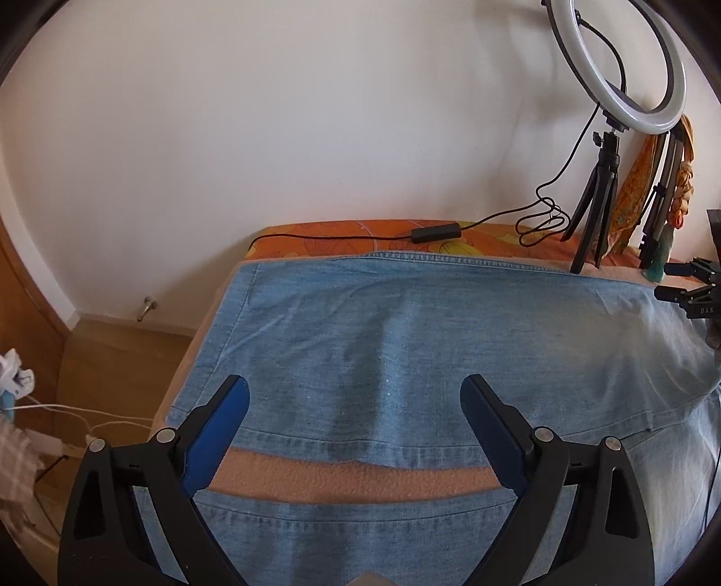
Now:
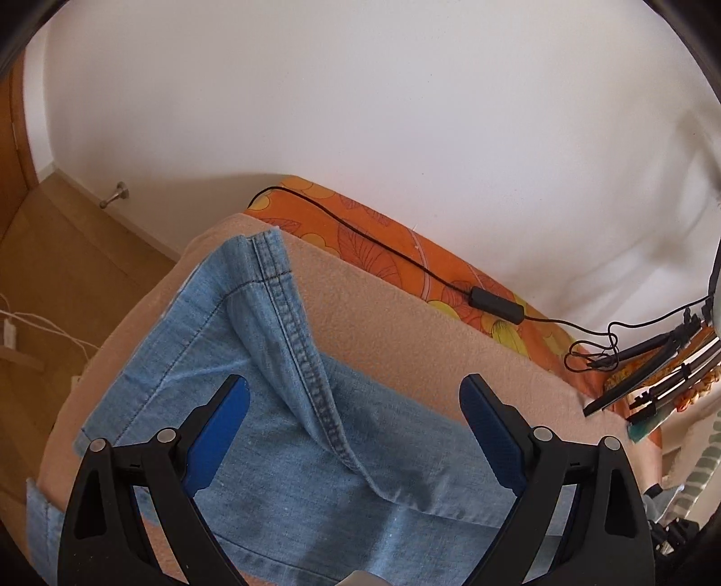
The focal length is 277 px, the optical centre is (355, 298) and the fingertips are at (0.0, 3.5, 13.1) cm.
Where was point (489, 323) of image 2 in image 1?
[436, 247]
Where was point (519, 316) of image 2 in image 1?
[457, 230]
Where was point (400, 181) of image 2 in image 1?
[332, 193]
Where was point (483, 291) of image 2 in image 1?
[421, 229]
